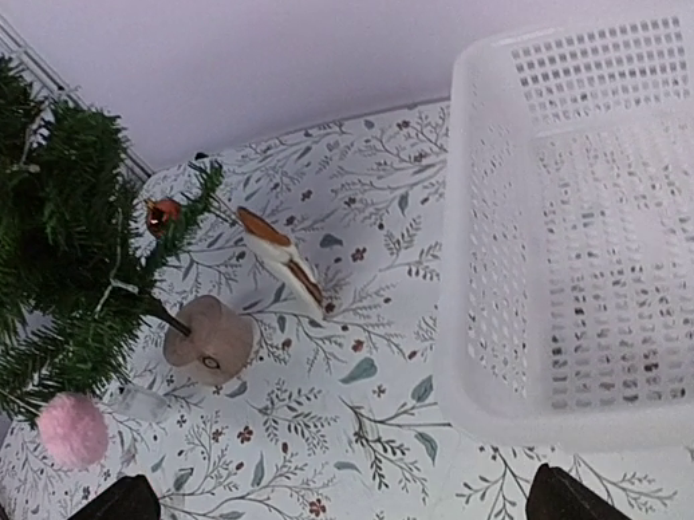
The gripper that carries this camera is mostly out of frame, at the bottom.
Q1. how much do we translate the arm in the plane perpendicular to the gripper's axis to target the tree near (15, 176)
Give it in centimetres.
A1. left 18.6, up 4.4

Q2. Sideways move to line up with the pink pompom near (71, 424), please. Give it in centimetres.
A2. left 17.8

Q3. Sideways adjustment for the ornament near (271, 245) in centimetres?
A3. left 5.0

Q4. How far does the hand need to go straight ahead to be even with the pink pompom near (71, 424) in centimetres? Leave out the unit.
A4. 13.2

Q5. How much more must the gripper move forward for its fingers to be level with the ornament near (271, 245) in centimetres? Leave out the unit.
A5. 27.1

